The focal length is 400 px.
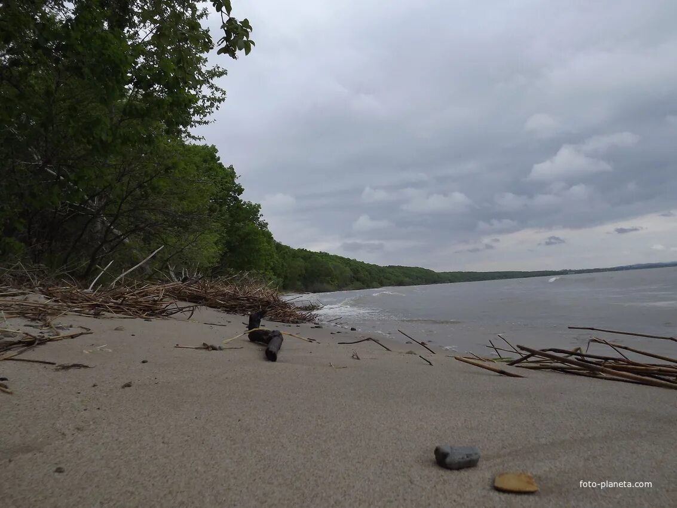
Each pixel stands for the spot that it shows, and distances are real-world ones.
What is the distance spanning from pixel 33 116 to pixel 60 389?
168 inches

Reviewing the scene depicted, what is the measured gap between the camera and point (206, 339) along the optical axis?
3393 mm

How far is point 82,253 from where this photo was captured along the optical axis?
311 inches

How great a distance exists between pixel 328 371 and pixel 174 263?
8.79 m

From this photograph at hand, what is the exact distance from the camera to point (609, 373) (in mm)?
2547

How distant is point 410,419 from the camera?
62.7 inches

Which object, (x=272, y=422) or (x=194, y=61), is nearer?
(x=272, y=422)

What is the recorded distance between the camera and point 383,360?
125 inches

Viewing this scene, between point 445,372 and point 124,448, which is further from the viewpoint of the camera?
point 445,372

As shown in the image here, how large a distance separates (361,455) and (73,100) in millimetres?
6388

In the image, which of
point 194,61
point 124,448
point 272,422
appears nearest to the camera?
point 124,448

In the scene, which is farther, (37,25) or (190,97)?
(190,97)

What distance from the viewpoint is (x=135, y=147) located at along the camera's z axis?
603 cm

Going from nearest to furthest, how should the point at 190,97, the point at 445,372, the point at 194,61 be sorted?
the point at 445,372, the point at 194,61, the point at 190,97

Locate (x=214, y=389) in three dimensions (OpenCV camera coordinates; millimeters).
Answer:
(-587, 643, 1886)

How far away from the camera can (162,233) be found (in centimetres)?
835

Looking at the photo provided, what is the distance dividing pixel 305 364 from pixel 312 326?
4394mm

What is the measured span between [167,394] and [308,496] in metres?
1.01

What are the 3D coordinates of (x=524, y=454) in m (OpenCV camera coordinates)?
(0.59, 0.64, 1.27)

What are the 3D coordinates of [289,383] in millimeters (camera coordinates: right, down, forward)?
(-260, 690, 2117)

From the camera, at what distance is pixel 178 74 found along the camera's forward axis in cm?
358

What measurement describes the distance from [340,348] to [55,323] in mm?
2432

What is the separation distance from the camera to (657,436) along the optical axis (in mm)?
1484
